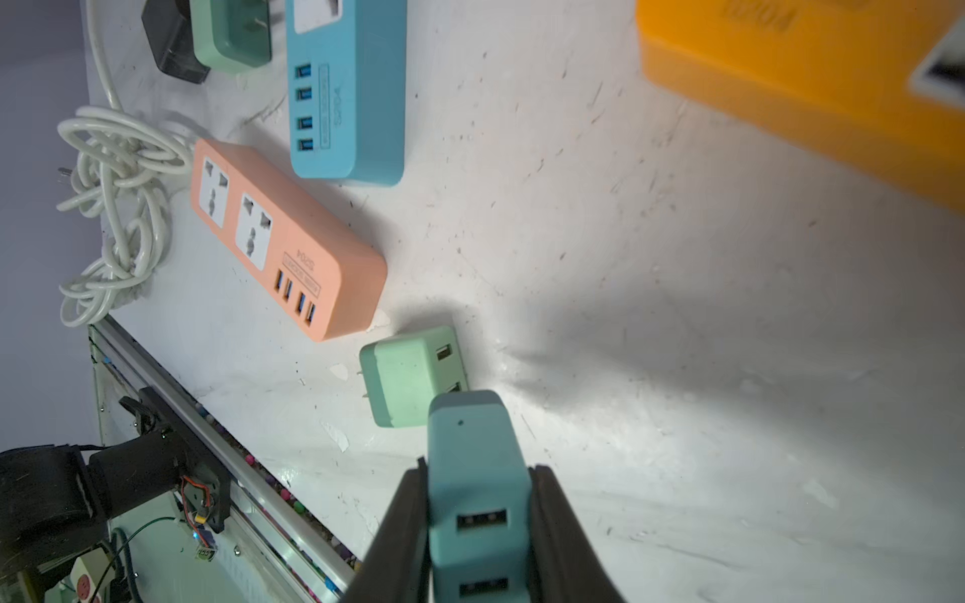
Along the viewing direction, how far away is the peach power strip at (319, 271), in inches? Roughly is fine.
about 7 inches

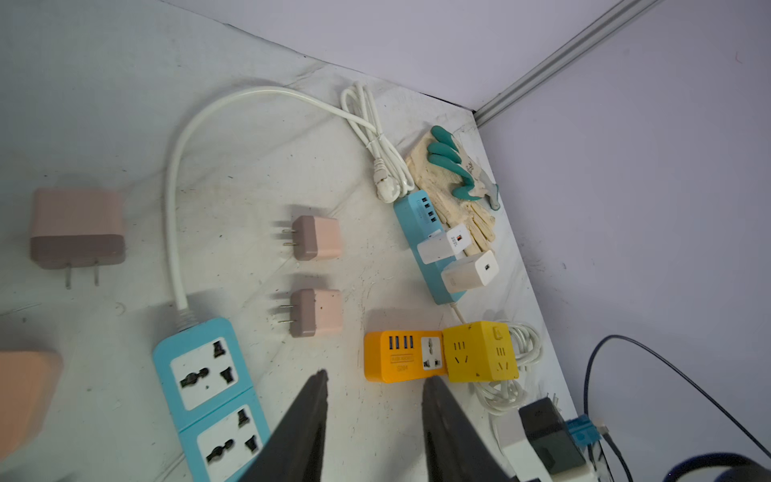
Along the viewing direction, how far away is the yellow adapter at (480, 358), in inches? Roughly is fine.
about 12 inches

